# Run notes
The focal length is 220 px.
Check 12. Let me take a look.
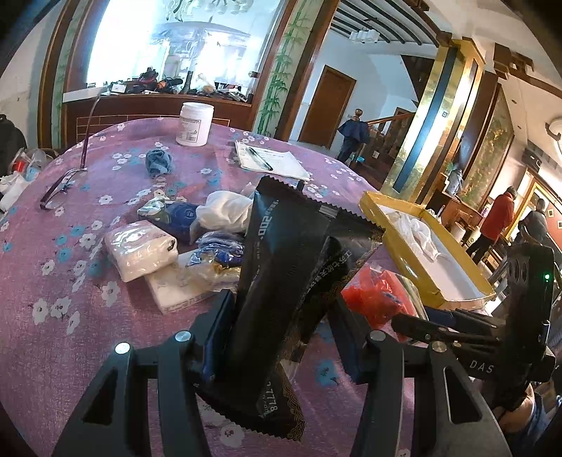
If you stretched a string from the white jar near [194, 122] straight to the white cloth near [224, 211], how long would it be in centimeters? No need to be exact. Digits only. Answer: 37
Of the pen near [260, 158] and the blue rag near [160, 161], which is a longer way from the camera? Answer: pen
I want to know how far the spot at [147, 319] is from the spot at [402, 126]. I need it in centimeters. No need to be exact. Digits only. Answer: 416
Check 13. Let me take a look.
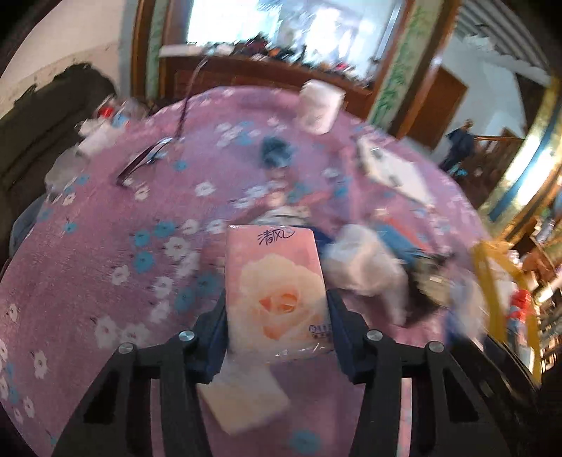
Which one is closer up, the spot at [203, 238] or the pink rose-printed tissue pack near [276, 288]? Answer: pink rose-printed tissue pack near [276, 288]
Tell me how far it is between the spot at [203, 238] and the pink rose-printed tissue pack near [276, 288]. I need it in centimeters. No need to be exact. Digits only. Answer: 12
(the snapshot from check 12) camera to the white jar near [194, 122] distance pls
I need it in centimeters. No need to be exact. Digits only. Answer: 44
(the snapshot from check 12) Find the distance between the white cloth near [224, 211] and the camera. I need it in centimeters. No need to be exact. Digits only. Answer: 22
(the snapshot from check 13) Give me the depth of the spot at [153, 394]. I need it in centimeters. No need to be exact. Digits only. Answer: 10
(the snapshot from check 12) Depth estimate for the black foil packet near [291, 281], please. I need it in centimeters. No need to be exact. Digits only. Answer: 8
